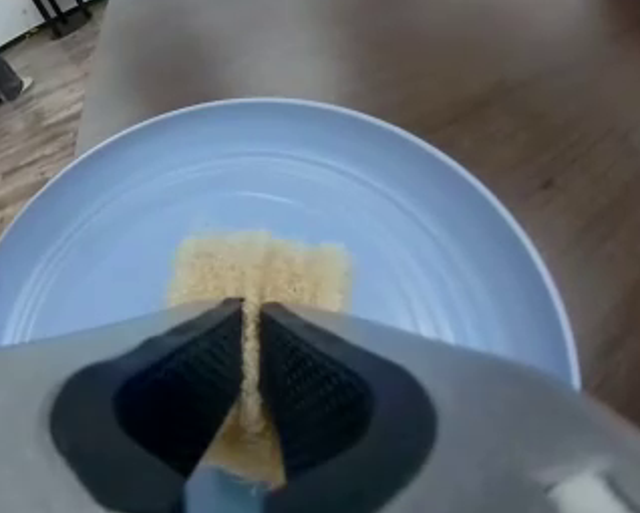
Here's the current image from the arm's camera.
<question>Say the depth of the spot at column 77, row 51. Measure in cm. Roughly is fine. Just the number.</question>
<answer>162</answer>
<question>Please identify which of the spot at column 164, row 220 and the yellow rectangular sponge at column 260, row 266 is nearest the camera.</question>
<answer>yellow rectangular sponge at column 260, row 266</answer>
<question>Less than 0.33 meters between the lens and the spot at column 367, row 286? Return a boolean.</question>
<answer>true</answer>
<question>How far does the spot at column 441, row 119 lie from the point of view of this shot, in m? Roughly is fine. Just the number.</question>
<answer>0.18</answer>
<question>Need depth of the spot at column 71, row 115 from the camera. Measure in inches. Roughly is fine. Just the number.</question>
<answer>51</answer>
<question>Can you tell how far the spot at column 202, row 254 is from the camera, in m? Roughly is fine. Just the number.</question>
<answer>0.13</answer>
